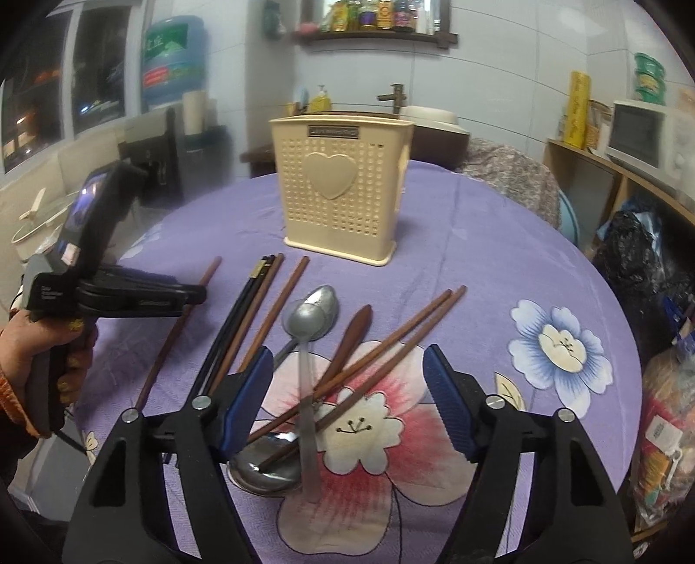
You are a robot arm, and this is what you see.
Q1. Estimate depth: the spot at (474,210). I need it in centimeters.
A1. Approx. 43.5 centimeters

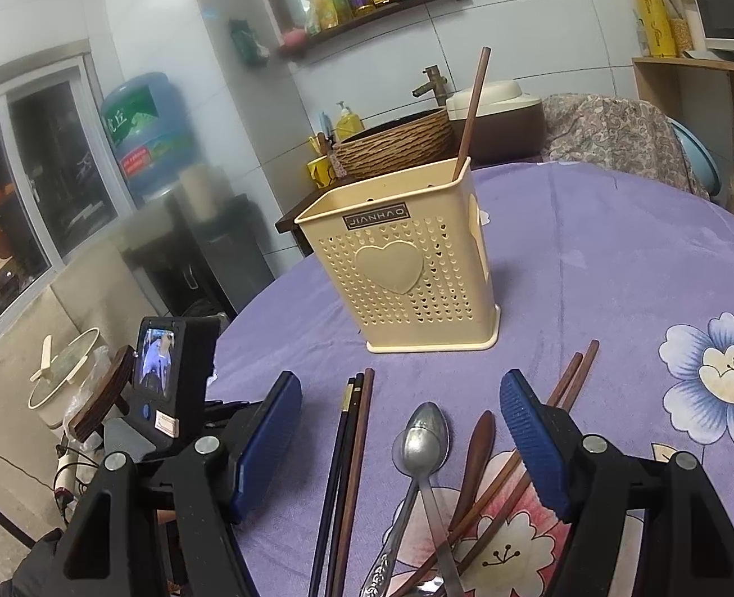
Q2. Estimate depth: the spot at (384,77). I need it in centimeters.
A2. Approx. 107.9 centimeters

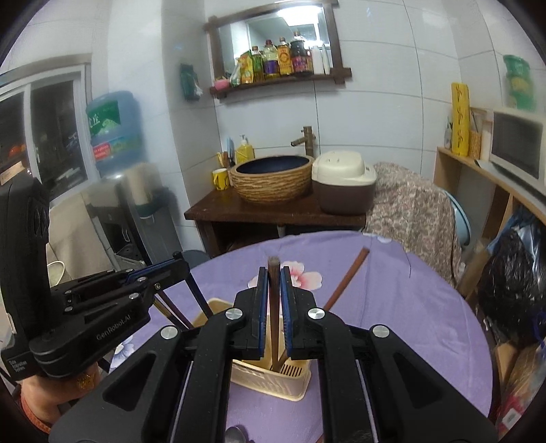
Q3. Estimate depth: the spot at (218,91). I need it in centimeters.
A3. Approx. 96.7 centimeters

